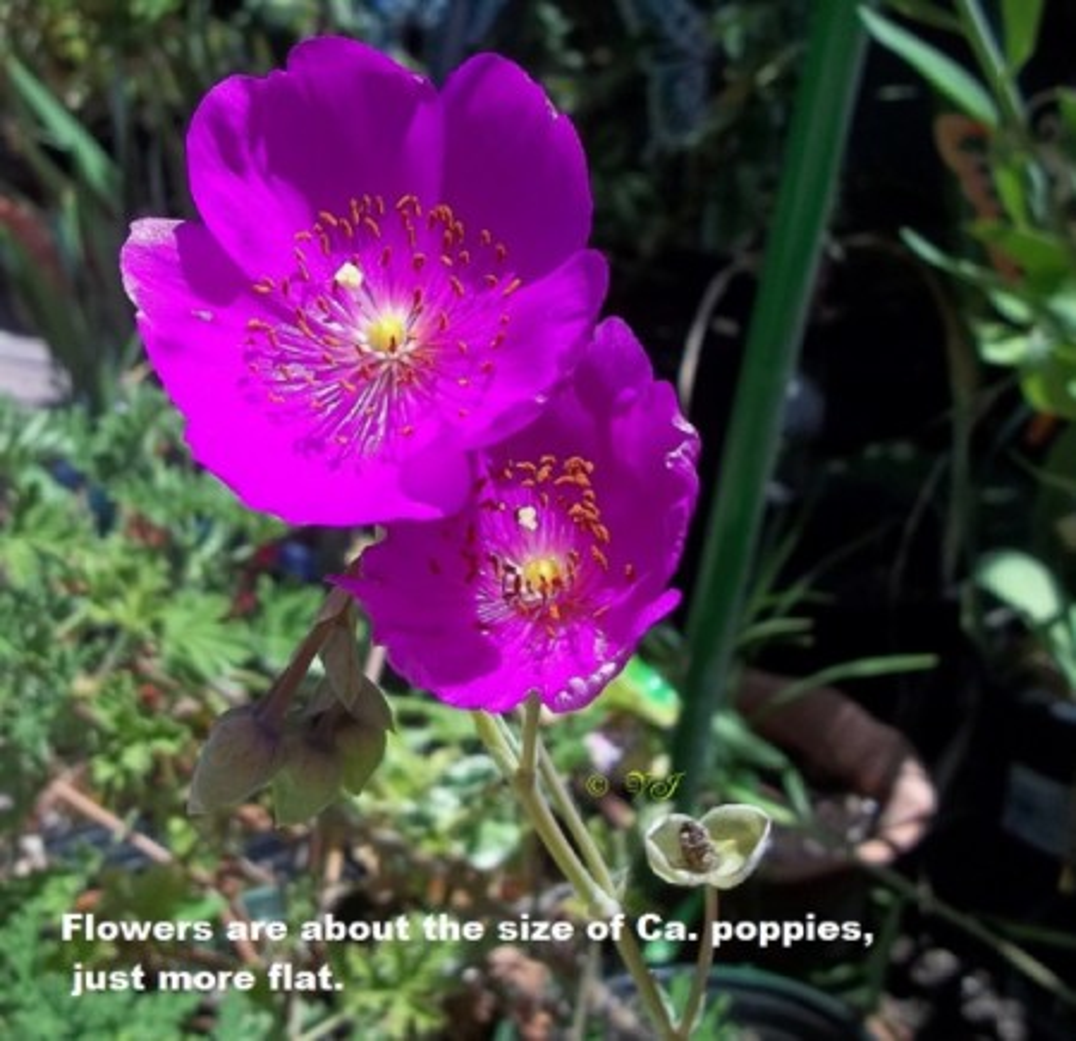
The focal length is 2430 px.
need width of the flower center near (381, 329)
(Unit: m) Leave out the unit.
0.028
How do the purple flower near (367, 278) and the green leaf near (933, 68) compare, which is closer to the camera?
purple flower
If you stretched a string from the green leaf near (933, 68) straight to the purple flower near (367, 278), how long would it be (m)? Leave out the unit.
0.213
width of the purple flower near (367, 278) (m)? Leave out the unit.
0.050
please estimate depth for the flower center near (381, 329)
(Unit: m) Leave out the unit.
0.248
